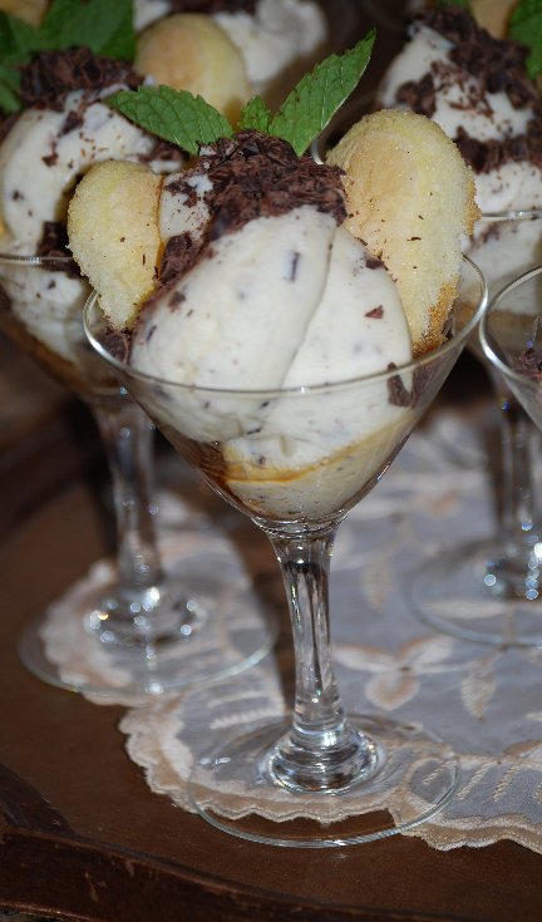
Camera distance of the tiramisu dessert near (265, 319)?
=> 21.5 inches
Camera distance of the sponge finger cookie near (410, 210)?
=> 22.6 inches
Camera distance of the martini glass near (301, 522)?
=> 23.5 inches
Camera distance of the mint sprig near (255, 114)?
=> 24.3 inches
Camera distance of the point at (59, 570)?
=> 30.3 inches
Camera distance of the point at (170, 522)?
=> 31.5 inches
